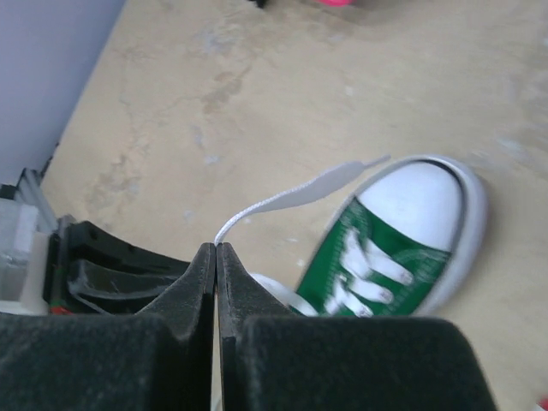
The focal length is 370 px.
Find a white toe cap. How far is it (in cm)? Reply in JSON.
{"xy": [413, 197], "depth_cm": 24.0}
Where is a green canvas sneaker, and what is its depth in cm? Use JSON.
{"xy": [388, 269], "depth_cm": 23.4}
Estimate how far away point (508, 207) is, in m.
0.242
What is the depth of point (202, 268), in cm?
11.1
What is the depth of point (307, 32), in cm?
35.7
